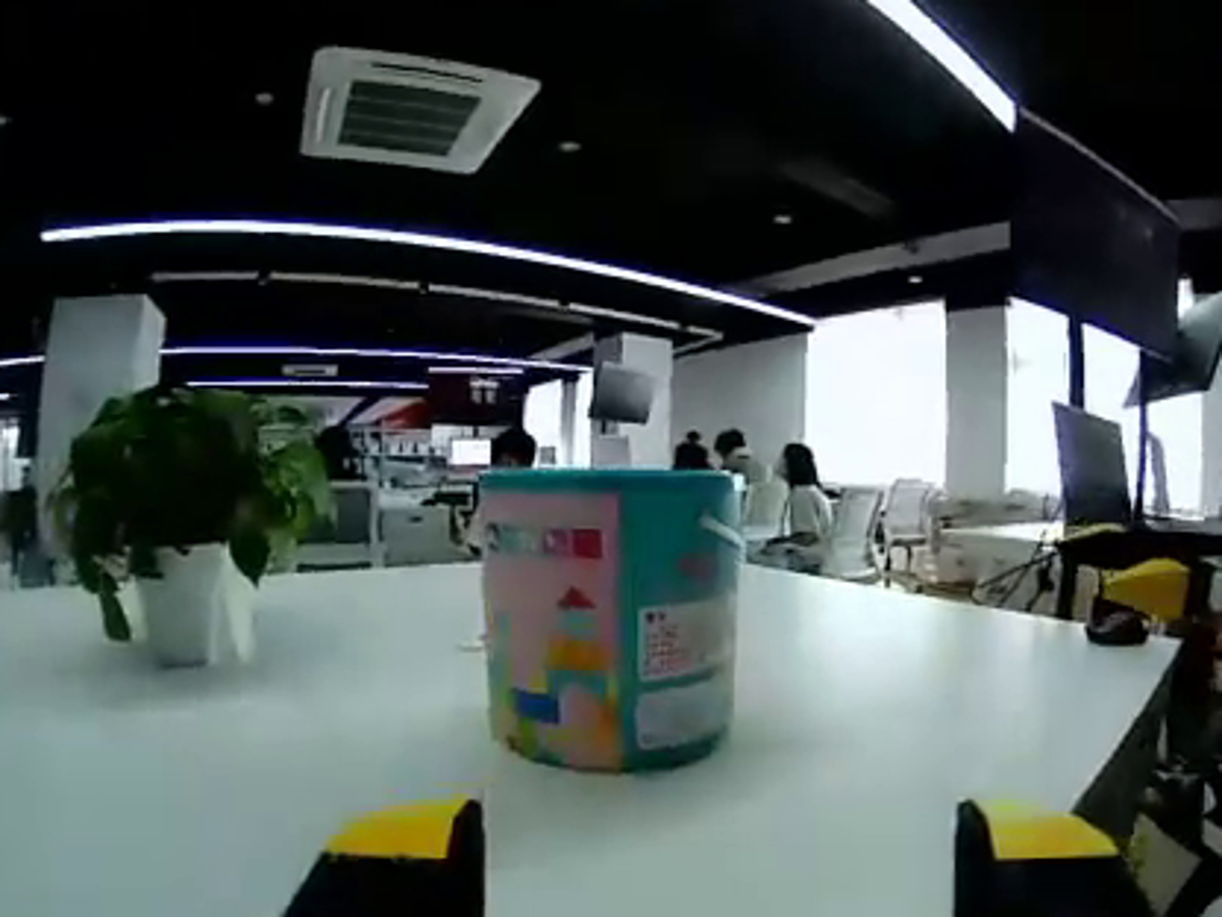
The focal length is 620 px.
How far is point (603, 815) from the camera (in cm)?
34.1
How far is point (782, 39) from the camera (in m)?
2.015
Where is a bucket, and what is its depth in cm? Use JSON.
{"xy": [609, 565], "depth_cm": 37.9}
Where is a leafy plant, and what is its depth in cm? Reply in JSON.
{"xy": [177, 468], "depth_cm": 41.2}
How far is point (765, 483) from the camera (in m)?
3.238
